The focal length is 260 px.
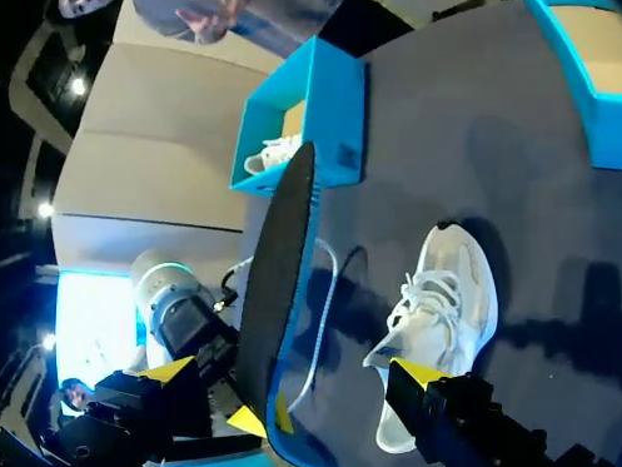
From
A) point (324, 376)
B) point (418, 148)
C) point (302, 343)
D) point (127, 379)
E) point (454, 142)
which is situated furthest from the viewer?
point (302, 343)

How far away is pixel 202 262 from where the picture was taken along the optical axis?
1.89 m

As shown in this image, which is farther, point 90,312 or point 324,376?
point 90,312

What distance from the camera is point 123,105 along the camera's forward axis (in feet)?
4.83

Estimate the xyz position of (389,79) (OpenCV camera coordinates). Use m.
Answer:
(0.162, -0.316, 0.453)

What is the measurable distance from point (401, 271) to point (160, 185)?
5.752ft

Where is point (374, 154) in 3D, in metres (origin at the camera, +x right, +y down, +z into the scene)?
(0.120, -0.150, 0.473)

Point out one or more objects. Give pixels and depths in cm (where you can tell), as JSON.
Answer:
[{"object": "shoe", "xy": [441, 296], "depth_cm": 25.2}, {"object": "insole", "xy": [277, 261]}]

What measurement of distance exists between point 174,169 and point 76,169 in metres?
0.77

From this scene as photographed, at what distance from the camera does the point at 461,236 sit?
271 mm

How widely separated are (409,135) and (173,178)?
173.1cm

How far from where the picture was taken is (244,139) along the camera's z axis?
731 mm

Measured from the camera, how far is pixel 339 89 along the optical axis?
465 millimetres

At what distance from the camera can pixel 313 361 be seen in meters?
0.52

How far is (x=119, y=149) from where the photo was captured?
1483mm

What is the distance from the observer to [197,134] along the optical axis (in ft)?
5.97

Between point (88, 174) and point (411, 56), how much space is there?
6.361 feet

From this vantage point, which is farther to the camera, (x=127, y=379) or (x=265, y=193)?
(x=265, y=193)
